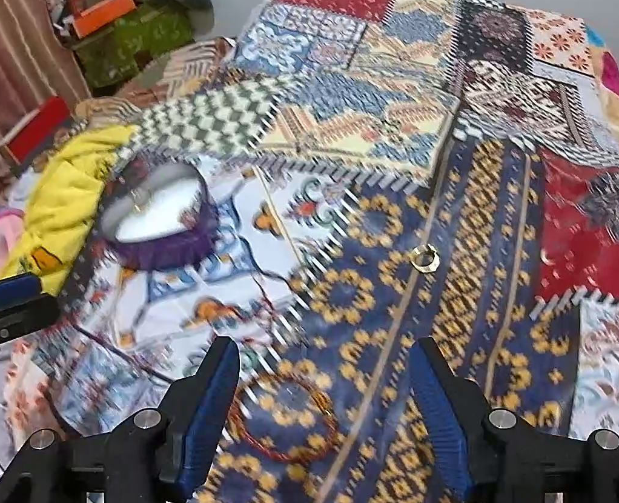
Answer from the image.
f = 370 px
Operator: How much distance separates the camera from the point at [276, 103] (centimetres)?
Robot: 36.4 centimetres
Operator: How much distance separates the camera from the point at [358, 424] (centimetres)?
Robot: 18.9 centimetres
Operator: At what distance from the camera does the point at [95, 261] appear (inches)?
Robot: 13.1 inches
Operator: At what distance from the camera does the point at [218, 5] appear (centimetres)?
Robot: 147.6 centimetres
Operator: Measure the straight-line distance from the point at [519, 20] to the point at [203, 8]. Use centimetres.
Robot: 150.7 centimetres
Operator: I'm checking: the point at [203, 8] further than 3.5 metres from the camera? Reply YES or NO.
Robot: NO
